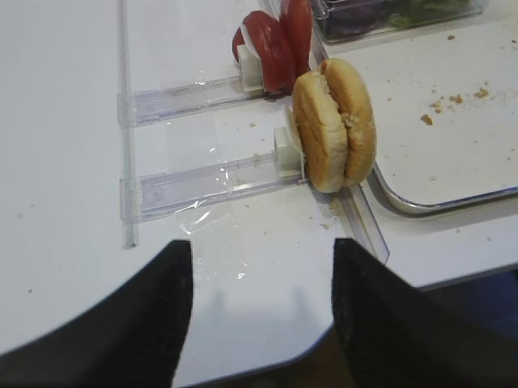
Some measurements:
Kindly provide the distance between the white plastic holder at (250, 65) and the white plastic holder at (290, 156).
0.102 m.

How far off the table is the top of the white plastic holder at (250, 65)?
0.052 m.

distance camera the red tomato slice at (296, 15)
0.329 m.

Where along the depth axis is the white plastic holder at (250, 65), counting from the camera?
0.351 m.

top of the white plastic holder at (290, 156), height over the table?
0.058 m.

